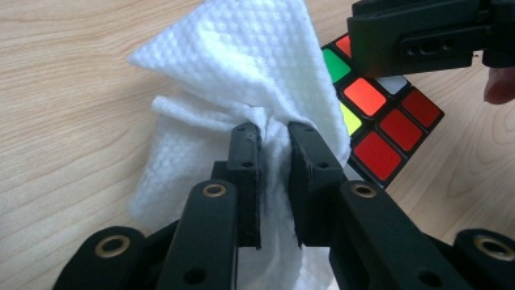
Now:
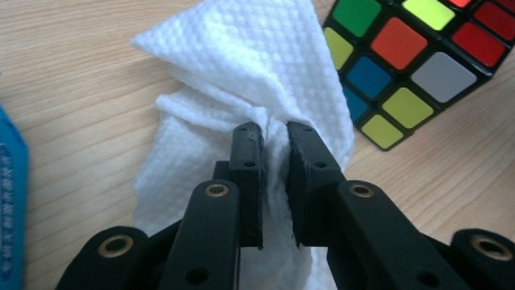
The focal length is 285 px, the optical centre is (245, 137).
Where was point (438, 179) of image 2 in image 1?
hidden
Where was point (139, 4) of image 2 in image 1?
[69, 68]
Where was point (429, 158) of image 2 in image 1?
hidden
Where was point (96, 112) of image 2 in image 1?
[23, 193]
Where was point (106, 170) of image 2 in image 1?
[35, 255]
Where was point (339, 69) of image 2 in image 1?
hidden
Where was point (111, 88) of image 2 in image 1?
[40, 164]
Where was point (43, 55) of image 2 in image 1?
out of view
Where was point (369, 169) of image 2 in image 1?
hidden
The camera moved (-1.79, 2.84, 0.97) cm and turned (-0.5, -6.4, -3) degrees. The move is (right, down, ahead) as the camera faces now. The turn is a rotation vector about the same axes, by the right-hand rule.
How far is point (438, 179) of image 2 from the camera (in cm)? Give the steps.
Same point in image 1: hidden, so can't triangulate
Estimated depth ~ 13.2 cm
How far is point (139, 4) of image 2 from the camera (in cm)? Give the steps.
Same point in image 1: (69, 68)
Lens distortion: small
With the camera's turn undone = (69, 68) rotated by (0.5, 6.4, 3) degrees = (114, 62)
Parallax in y = 62 - 4 = 58 px
Pixels from centre = 62 - 137 = -75 px
Depth = (focal length * move down - pixels from centre * move ahead) / parallax = (285 * 2.84 - (-75) * 0.97) / 58 = (809.4 - (-72.75)) / 58 = 882.15 / 58 = 15.2 cm
